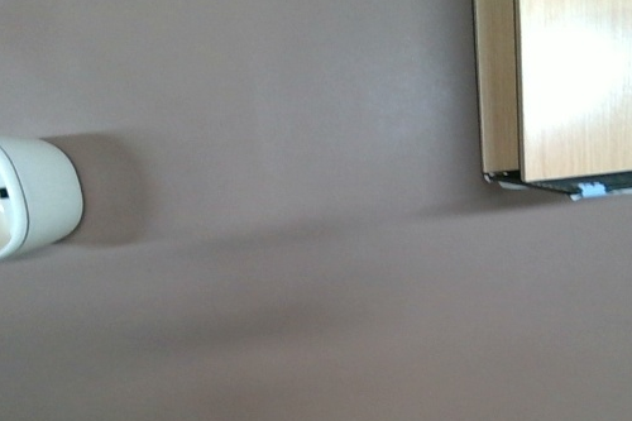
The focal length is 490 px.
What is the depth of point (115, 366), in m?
0.661
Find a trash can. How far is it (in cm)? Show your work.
Location: (8, 199)
Opposite edges: (8, 137), (8, 256)
Apparent size = 256 - 137 = 119 px
True size ~ 12.1 cm
Depth = focal length * true size / apparent size = 490 * 12.1 / 119 = 49.8 cm
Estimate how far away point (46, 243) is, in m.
0.562
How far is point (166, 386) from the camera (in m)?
0.666
